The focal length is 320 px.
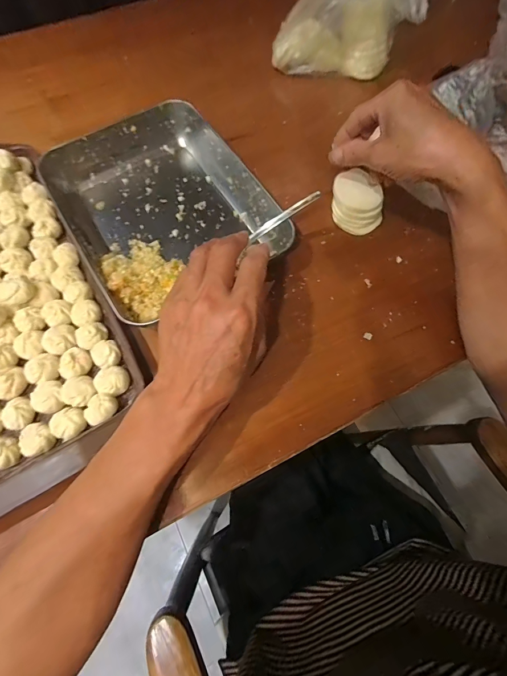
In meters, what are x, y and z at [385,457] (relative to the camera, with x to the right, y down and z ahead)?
(0.259, 0.233, 0.625)

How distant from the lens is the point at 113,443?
0.240 m

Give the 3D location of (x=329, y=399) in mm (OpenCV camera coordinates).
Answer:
(75, 60, 313)

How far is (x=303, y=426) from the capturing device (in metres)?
0.305

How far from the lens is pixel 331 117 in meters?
0.528

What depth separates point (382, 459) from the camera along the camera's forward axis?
0.623 meters

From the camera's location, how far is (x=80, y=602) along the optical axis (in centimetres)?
21.6

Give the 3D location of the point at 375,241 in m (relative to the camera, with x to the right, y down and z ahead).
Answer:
(0.145, -0.115, 0.380)

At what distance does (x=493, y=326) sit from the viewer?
0.300m

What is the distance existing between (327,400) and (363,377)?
4.5 centimetres

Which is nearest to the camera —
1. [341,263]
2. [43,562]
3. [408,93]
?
[43,562]

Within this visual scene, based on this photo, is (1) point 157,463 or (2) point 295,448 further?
(2) point 295,448

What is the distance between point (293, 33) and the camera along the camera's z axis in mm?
440

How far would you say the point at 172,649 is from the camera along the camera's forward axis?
0.369 metres

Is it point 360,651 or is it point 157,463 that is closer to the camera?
point 157,463

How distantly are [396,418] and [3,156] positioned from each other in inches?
46.91

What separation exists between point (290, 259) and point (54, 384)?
27.0 centimetres

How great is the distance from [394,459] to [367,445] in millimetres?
57

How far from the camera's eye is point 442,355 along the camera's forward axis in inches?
13.23

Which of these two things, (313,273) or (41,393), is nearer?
(41,393)

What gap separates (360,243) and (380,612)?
39.3cm

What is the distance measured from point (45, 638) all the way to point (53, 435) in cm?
13.6

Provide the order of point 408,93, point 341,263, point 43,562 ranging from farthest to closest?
point 341,263 → point 408,93 → point 43,562
